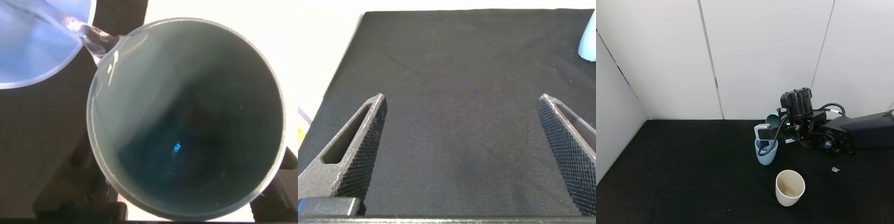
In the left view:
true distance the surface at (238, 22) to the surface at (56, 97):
30.9 cm
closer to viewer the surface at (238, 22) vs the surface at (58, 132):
the surface at (58, 132)
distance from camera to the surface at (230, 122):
10.6 cm
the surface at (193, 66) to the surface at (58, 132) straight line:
19.5 cm
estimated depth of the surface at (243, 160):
8.7 cm
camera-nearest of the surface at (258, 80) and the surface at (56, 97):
the surface at (258, 80)
